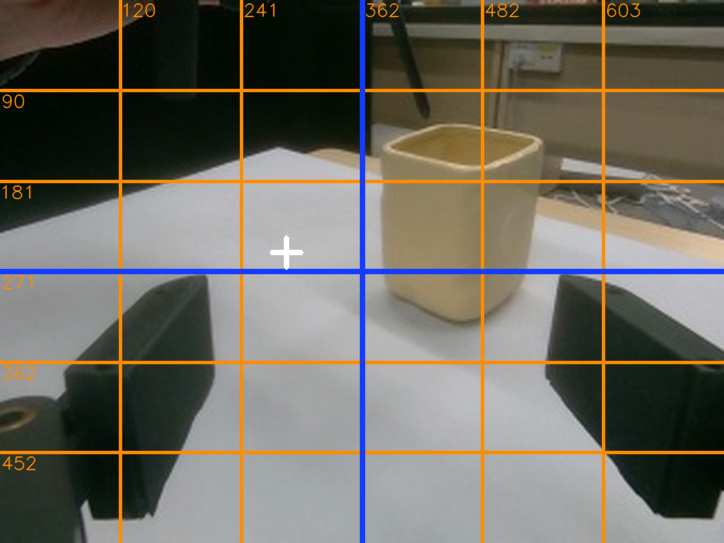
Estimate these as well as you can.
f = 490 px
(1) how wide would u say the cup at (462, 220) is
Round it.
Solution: The cup at (462, 220) is roughly 10 cm across.
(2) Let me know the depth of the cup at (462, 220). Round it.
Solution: The range from the camera to the cup at (462, 220) is 29 cm.
